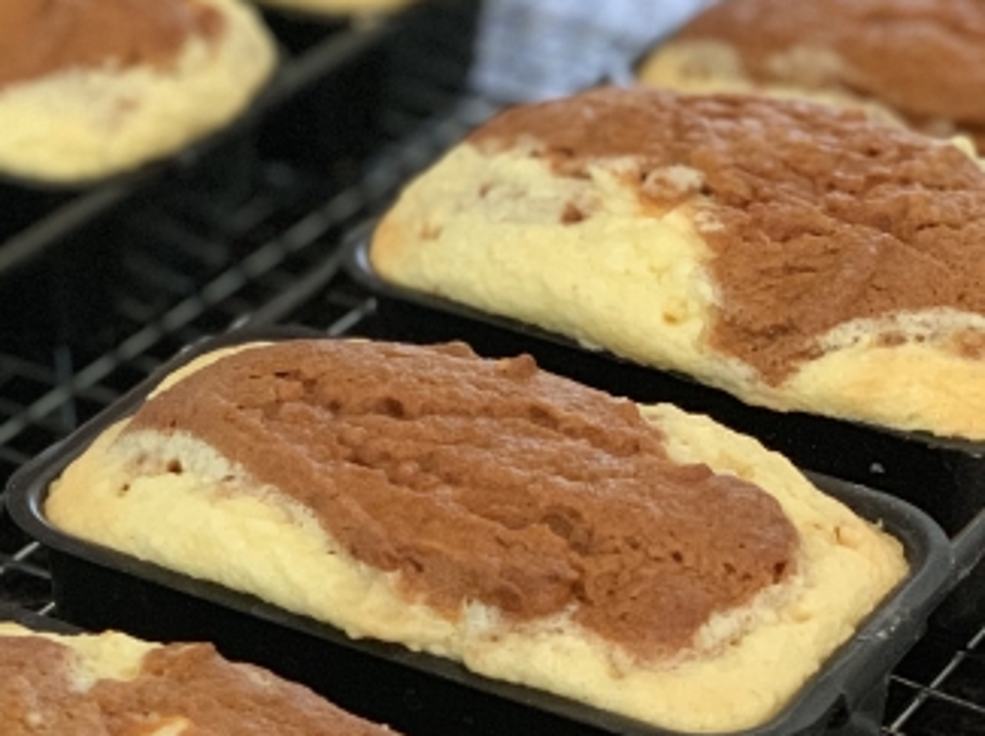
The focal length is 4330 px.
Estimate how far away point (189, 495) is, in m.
0.653
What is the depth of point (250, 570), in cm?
64.4
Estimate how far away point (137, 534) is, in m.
0.653
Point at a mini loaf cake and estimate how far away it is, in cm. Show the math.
Pixel: (489, 525)
Edges: (95, 440), (877, 604)
Size in the image = sqrt((877 - 95)^2 + (604 - 440)^2) = 799 px
Real size ≈ 11.9 cm
Distance = focal length * real size / size in the image = 4330 * 11.9 / 799 = 64.5 cm
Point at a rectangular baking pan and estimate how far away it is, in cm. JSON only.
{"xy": [525, 722], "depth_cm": 62.3}
